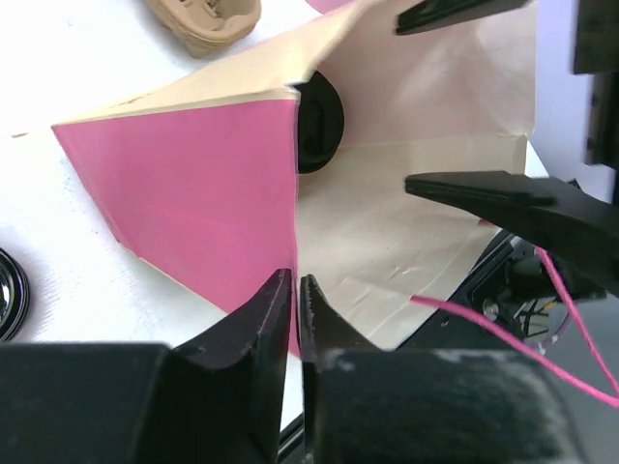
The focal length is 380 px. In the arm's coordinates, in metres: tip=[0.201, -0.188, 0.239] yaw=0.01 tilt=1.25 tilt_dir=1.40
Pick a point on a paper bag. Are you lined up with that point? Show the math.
Paper bag: pixel (222, 197)
Spot straight below the gripper: (187, 325)
Error right in the image ≈ -0.035 m (as if seen from straight overhead; perspective puts the point's pixel right of the landing spot)
Error up in the image ≈ 0.021 m
Image right, in the arm's axes = (cos(yaw), sin(yaw)) = (cos(0.01), sin(0.01)) = (1.000, 0.010)
Image up, in the arm's axes = (-sin(yaw), cos(yaw)) = (-0.010, 1.000)
Move = error right * image right + error up * image up = -0.035 * (1.000, 0.010) + 0.021 * (-0.010, 1.000) = (-0.035, 0.021) m
Goal = tip + move = (0.201, -0.188) + (-0.035, 0.021) = (0.166, -0.167) m
Length of the move = sqrt((-0.035)^2 + 0.021^2) = 0.041 m
Lined up (within 0.02 m)? 0.041 >= 0.02, so no
